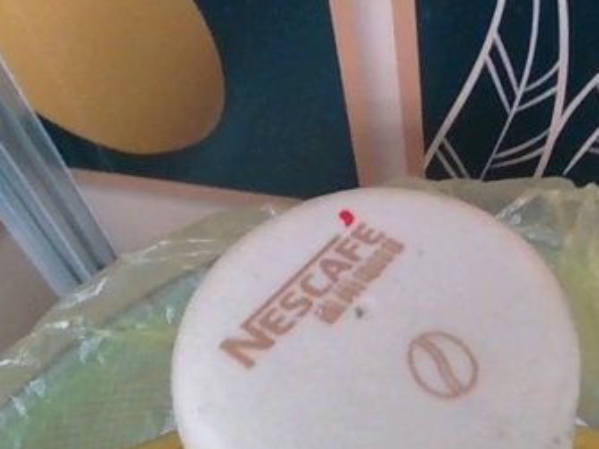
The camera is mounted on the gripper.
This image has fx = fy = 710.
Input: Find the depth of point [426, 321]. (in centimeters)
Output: 6.4
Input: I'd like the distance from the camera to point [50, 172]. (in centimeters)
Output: 50.5
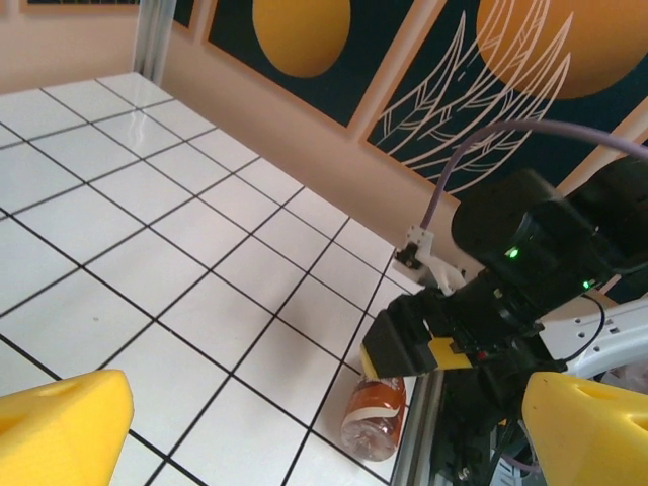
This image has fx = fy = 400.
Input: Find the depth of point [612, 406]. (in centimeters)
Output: 7.2
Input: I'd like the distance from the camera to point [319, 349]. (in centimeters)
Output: 49.1
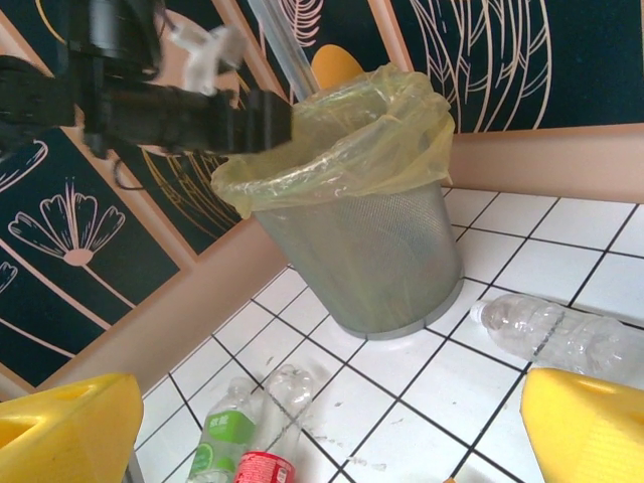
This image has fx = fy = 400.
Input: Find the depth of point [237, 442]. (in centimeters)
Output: 47.2
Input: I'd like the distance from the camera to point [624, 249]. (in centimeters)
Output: 47.9
